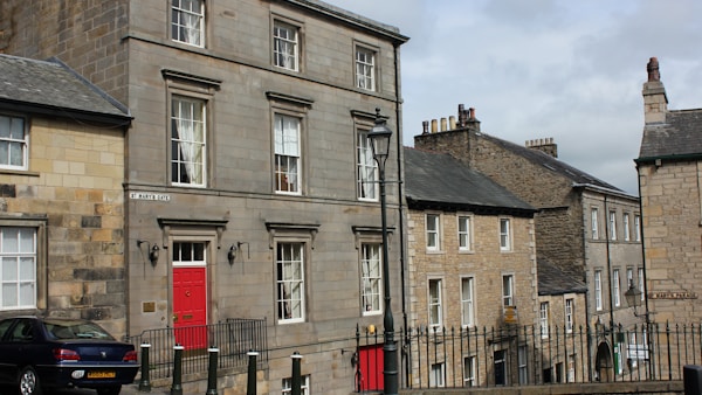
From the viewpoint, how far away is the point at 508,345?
1127 inches

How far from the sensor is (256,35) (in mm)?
19406

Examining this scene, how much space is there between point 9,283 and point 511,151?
999 inches

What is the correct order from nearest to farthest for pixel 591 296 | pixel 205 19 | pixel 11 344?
pixel 11 344
pixel 205 19
pixel 591 296

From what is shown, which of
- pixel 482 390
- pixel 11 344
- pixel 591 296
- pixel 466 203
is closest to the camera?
pixel 11 344

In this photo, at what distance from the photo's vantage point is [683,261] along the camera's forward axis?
2223cm

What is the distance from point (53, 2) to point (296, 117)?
6.73 metres

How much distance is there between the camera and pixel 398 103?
78.5ft

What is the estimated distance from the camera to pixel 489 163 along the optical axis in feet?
116

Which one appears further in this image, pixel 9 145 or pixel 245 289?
pixel 245 289

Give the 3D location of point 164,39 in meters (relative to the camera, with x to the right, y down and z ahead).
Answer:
(-4.27, -3.63, 17.17)

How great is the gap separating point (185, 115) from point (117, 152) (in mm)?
2049

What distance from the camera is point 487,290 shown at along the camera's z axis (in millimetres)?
27594

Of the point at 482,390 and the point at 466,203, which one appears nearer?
the point at 482,390

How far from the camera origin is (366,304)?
73.0 feet

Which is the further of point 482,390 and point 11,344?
point 482,390

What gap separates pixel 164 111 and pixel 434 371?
42.8 ft

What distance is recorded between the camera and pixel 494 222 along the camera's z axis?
28.4m

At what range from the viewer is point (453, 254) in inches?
1023

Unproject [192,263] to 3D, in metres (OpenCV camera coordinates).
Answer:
(-3.68, 1.53, 17.41)

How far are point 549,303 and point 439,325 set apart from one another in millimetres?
8405

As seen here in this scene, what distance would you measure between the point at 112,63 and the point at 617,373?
27549 mm

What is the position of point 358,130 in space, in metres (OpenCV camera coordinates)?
(0.23, -2.01, 22.45)
